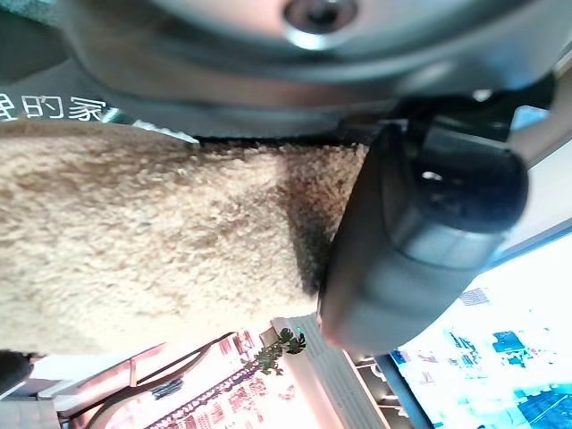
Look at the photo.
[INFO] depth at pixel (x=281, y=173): 7.7 cm
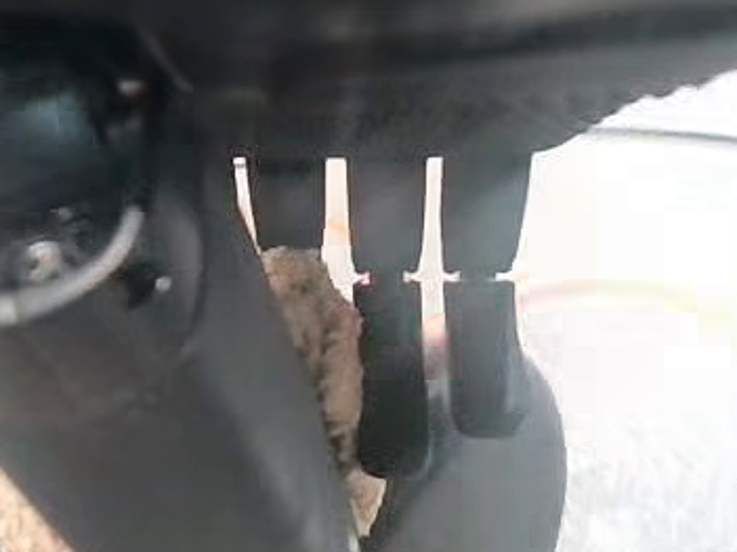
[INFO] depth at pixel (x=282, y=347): 8.2 cm
